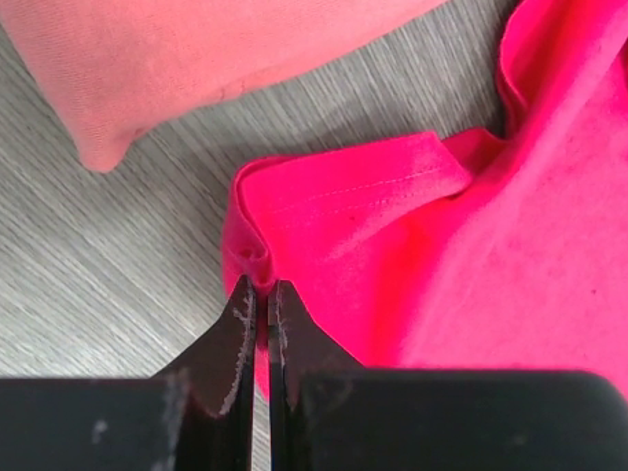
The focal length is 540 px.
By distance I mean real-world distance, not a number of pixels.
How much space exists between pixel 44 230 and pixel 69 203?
0.035 ft

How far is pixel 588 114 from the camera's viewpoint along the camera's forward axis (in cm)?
26.9

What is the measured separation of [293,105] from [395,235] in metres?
0.064

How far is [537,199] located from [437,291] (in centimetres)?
8.9

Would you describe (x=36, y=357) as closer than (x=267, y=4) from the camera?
No

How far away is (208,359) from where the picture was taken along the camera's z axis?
0.090m

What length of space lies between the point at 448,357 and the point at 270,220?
0.451 ft

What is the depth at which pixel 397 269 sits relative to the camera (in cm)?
21.6

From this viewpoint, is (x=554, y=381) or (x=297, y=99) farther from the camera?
(x=297, y=99)

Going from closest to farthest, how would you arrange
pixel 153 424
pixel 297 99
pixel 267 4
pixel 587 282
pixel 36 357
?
pixel 153 424 < pixel 267 4 < pixel 36 357 < pixel 297 99 < pixel 587 282

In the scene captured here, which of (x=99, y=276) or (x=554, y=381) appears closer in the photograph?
(x=554, y=381)

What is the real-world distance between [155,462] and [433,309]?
7.92 inches

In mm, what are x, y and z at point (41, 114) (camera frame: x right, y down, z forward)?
(-77, -34, 147)

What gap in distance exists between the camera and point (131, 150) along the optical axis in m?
0.164

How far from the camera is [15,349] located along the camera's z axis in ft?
0.531

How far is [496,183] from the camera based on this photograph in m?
0.213

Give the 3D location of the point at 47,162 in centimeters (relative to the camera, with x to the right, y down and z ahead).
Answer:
(-7.8, -2.1, 15.2)

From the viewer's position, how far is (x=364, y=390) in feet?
0.113

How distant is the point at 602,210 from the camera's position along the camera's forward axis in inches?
12.08

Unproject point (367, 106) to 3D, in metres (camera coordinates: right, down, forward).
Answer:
(0.020, -0.049, 0.205)

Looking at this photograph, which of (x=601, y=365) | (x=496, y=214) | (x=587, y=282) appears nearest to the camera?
(x=496, y=214)

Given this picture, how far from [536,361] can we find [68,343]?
0.255 m

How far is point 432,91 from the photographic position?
0.719 ft
